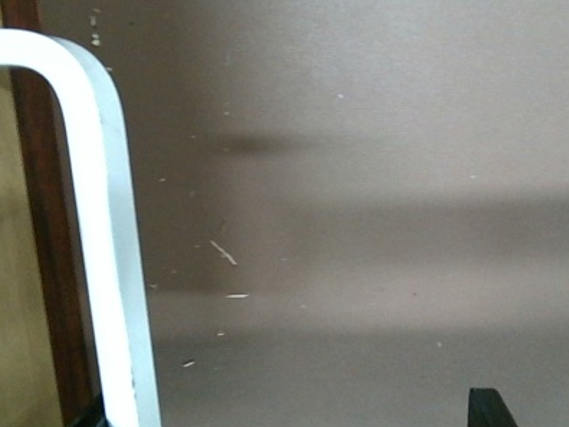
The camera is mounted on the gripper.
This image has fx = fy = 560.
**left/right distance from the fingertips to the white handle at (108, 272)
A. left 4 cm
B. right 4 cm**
A. left 4 cm

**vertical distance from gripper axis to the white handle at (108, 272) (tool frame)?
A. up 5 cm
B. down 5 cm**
A. up 5 cm

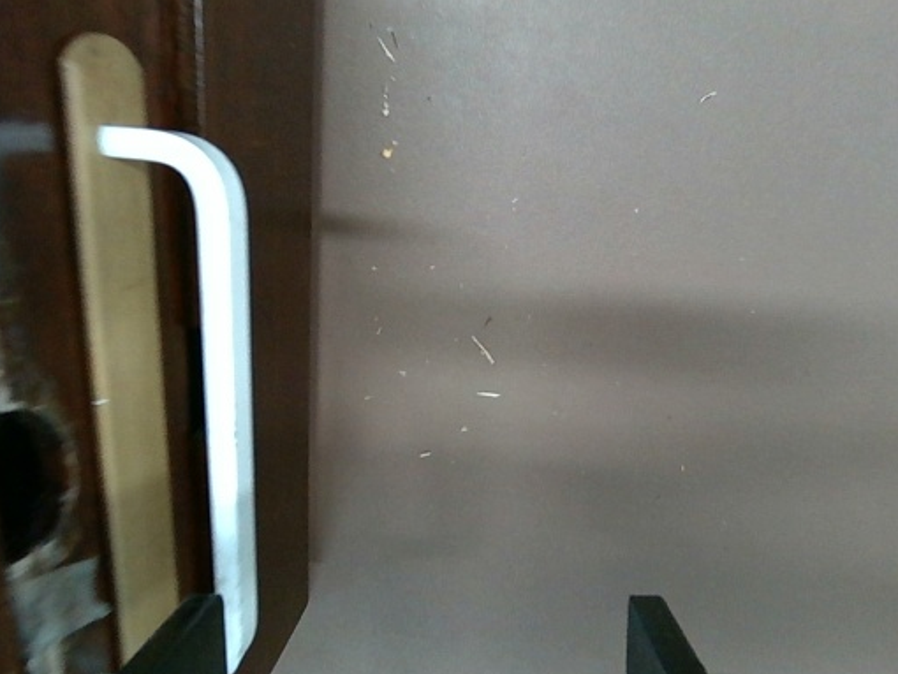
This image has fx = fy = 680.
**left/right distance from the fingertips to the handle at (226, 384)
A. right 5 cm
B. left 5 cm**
B. left 5 cm

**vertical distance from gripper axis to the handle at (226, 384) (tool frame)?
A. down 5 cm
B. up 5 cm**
B. up 5 cm

